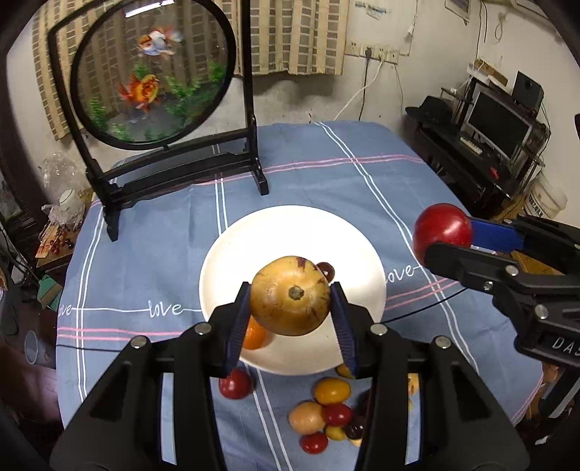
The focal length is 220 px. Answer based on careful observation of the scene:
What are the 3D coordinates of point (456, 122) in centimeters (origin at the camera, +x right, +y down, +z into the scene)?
(112.1, -72.0, 104.8)

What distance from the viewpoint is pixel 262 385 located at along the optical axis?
0.227 metres

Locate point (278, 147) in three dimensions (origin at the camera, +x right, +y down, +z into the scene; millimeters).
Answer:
(-29, -202, 521)

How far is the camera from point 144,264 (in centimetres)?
31.9

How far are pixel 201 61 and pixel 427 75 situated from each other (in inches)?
53.42

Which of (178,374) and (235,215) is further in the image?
(235,215)

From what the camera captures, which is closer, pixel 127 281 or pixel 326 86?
pixel 127 281

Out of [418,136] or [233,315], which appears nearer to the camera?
[233,315]

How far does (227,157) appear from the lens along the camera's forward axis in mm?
425

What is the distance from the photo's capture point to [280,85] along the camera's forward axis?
893mm

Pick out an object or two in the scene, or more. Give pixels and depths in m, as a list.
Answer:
- white plate [363,254]: 0.323 m

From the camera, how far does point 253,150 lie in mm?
424

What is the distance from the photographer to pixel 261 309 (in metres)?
0.105

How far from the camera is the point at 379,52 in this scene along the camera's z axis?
2.654ft

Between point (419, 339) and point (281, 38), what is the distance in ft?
3.480

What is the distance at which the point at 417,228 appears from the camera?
0.109 metres

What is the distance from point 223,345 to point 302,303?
4.7cm

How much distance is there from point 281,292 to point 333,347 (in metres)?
0.194
